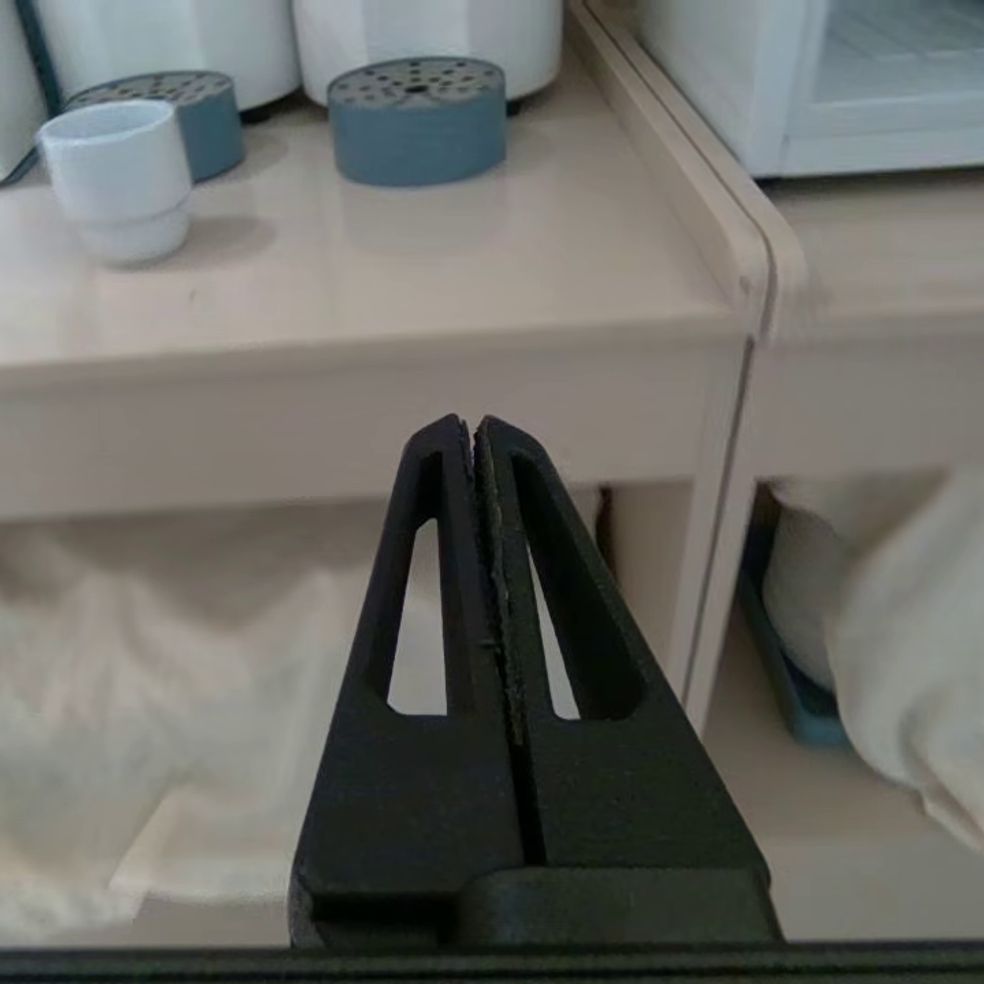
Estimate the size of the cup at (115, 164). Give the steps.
True size ≈ 9.8 cm
Opposite edges: (100, 104), (142, 263)
Size in the image = √((142 − 100)² + (263 − 104)²) = 164 px
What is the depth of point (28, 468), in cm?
47.5
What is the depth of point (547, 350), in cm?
42.5
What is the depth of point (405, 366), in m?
0.431
